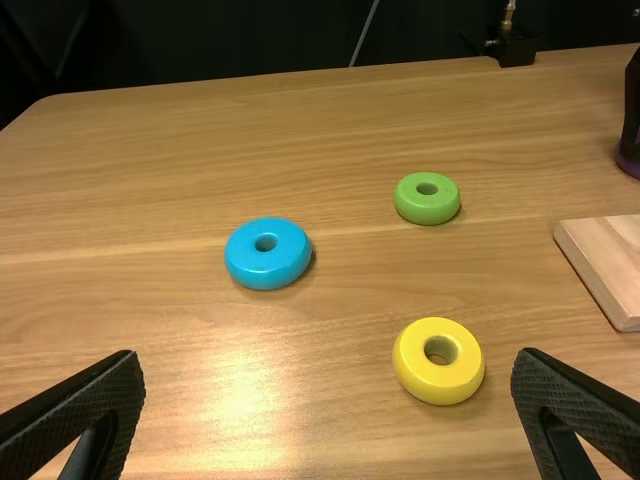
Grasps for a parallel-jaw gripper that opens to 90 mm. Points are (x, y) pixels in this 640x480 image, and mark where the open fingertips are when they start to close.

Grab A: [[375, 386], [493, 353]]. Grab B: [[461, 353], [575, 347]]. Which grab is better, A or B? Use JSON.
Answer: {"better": "A", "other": "finger_hits_object"}

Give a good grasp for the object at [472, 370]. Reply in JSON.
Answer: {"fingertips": [[376, 348], [500, 389]]}

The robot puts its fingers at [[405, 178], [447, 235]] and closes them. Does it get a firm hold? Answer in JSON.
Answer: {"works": true}

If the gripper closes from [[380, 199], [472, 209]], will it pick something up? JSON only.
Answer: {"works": true}

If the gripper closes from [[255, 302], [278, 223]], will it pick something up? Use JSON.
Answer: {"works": true}

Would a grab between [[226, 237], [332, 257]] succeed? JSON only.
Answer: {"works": true}

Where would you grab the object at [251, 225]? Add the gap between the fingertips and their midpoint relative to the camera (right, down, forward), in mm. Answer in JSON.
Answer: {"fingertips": [[213, 273], [323, 246]], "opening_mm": 82, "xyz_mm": [-40, 16, 288]}

